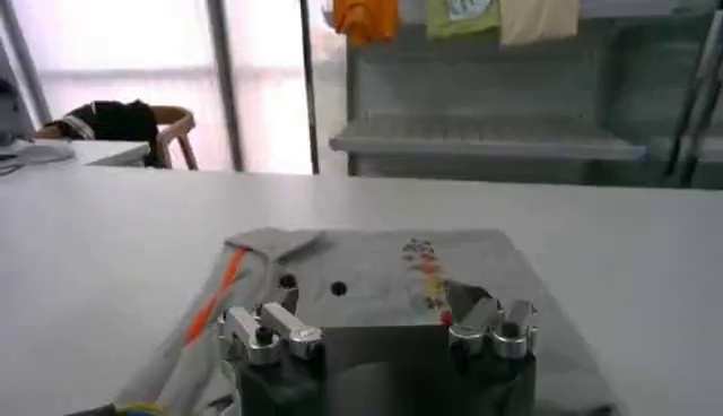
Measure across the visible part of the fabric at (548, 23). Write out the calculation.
Real span ≈ 18.7 cm
Opposite edges: (502, 23), (577, 23)
Span in pixels = 577 - 502 = 75 px
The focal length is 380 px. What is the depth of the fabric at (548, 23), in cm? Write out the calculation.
Distance = focal length × real span / span in pixels = 380 × 18.7 / 75 = 94.7 cm
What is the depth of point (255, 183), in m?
0.621
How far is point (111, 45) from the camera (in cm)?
192.2
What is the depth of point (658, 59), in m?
1.080
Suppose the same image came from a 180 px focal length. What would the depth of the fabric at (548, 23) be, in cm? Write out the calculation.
Distance = focal length × real span / span in pixels = 180 × 18.7 / 75 = 44.9 cm
